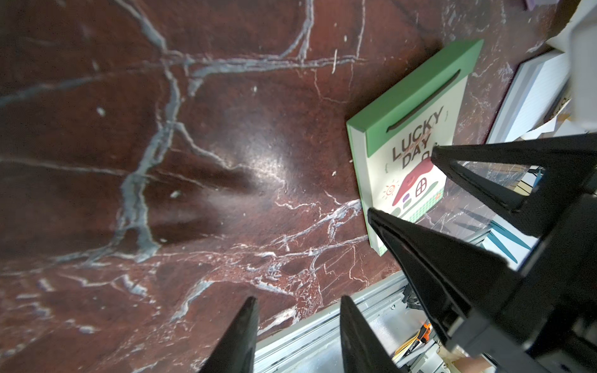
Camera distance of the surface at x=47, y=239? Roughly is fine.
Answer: Roughly 0.07 m.
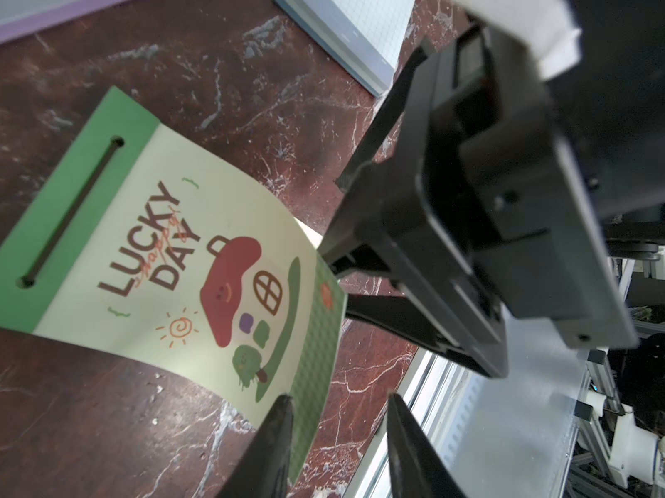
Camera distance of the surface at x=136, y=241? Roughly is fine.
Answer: Roughly 0.12 m.
